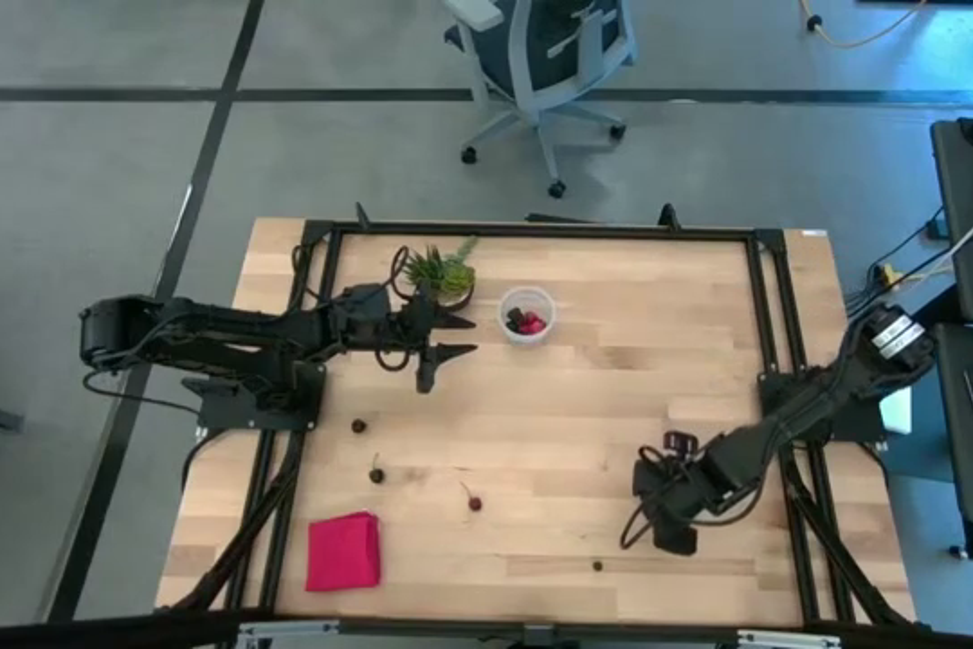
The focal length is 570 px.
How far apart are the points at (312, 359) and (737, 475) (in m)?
0.614
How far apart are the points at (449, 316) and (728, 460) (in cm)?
47.4
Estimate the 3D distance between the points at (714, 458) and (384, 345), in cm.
50.4
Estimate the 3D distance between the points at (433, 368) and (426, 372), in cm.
1.3
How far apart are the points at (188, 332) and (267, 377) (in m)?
0.194
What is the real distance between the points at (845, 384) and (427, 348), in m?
0.572
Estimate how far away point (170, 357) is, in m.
0.771
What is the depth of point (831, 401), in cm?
66.9
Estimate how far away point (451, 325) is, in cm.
95.1
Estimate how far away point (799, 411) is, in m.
0.691
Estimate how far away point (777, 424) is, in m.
0.706
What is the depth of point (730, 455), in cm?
73.5
